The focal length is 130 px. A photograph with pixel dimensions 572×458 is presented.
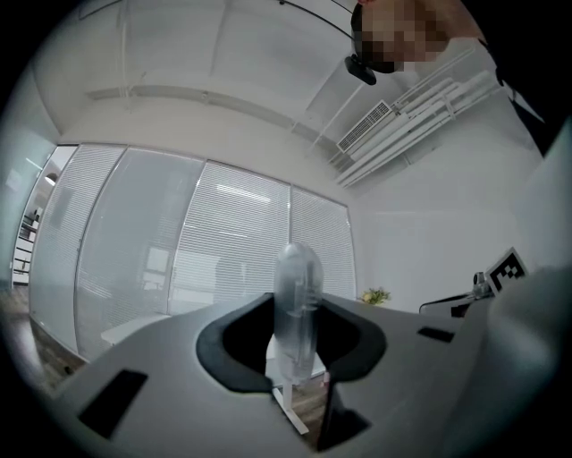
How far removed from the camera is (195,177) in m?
1.085

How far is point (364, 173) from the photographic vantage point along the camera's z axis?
70.19 inches

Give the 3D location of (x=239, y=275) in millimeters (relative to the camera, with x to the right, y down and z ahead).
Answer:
(-406, 392, 1073)

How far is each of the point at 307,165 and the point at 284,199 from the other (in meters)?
0.755

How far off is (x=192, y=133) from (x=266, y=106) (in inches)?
39.36

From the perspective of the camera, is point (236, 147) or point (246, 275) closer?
point (246, 275)

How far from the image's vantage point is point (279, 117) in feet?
5.473

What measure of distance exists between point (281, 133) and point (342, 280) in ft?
7.443

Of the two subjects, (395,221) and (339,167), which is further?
(339,167)

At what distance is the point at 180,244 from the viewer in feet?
2.977

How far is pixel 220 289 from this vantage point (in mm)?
967

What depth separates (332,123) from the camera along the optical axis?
5.247ft

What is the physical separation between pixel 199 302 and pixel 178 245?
47.9cm

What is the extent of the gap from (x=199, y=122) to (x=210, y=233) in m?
1.432

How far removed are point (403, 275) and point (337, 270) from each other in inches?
33.63

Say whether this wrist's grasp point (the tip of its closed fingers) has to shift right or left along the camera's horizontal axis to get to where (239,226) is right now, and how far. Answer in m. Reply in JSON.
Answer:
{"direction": "left", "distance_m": 0.445}

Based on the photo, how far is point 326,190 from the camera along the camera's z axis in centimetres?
187.9

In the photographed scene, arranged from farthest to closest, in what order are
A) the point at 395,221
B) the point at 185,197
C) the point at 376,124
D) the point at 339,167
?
the point at 339,167 > the point at 395,221 > the point at 376,124 > the point at 185,197

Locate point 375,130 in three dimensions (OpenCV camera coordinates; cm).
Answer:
(110.3, -123.9, 126.6)

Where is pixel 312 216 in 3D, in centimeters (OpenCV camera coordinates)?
(31.5, -17.0, 164.5)

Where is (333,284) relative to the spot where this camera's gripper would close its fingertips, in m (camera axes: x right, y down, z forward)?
(0.559, 0.616, 1.407)

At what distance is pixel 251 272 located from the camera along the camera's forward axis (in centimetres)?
113.2

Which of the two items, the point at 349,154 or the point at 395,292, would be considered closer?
the point at 395,292

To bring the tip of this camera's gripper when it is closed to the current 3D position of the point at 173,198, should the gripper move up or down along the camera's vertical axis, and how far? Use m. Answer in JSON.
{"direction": "up", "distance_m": 0.327}

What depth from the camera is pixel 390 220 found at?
1.609 metres

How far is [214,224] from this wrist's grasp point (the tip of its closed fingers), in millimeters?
1168

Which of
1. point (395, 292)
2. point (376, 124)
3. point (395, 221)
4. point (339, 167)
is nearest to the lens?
point (376, 124)
